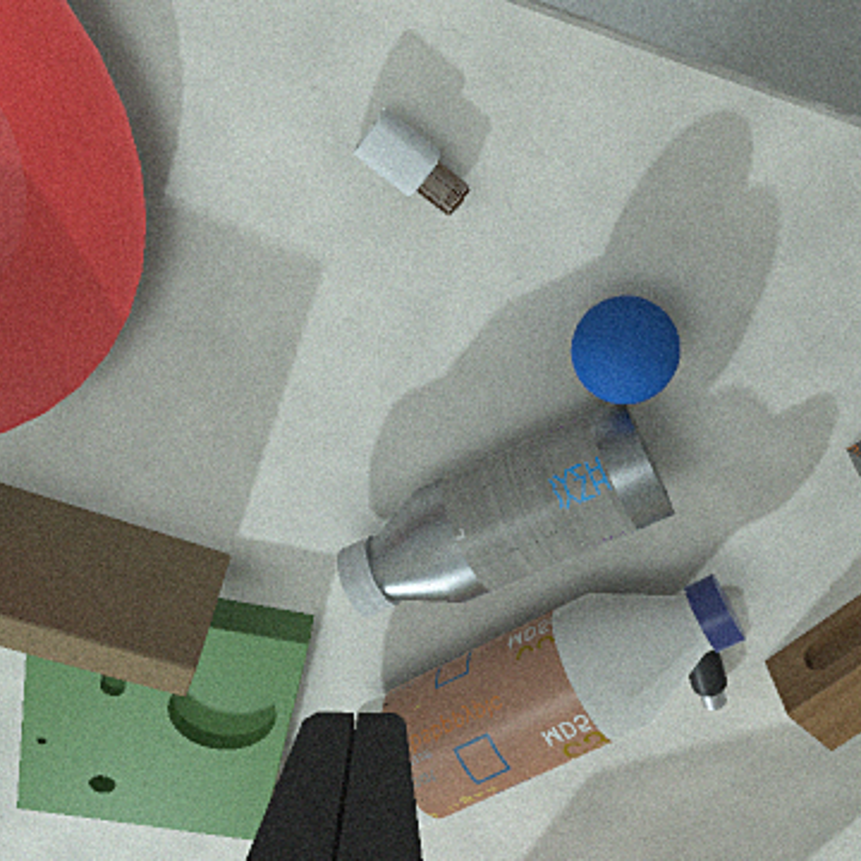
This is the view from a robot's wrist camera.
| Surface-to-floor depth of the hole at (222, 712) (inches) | 0.3 |
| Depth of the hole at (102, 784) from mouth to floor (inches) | 0.3 |
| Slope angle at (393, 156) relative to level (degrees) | 1 |
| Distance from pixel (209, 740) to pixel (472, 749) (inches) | 5.2 |
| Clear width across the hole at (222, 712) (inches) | 1.9 |
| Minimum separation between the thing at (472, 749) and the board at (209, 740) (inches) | 1.1 |
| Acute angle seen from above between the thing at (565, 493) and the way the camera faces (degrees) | 62 |
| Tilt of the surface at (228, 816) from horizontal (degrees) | 0 |
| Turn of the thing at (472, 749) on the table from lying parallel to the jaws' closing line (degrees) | 31 |
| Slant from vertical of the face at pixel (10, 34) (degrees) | 69 |
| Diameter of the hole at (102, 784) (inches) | 0.5 |
